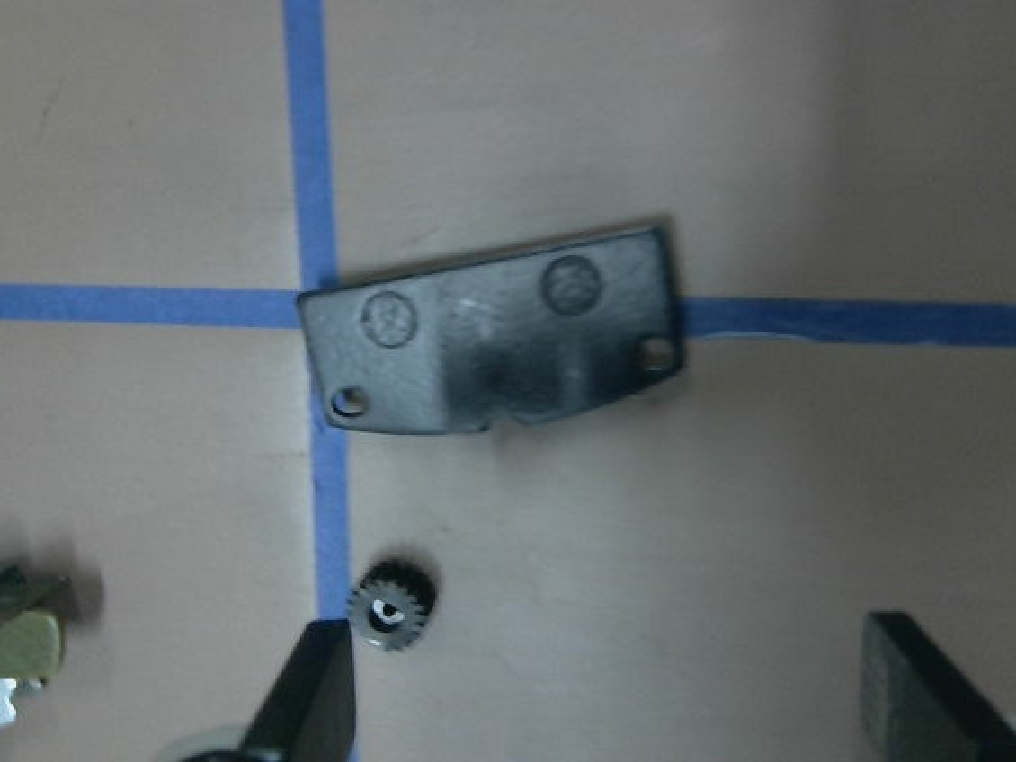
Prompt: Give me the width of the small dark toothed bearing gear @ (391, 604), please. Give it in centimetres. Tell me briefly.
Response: I'd say 2.0 cm.

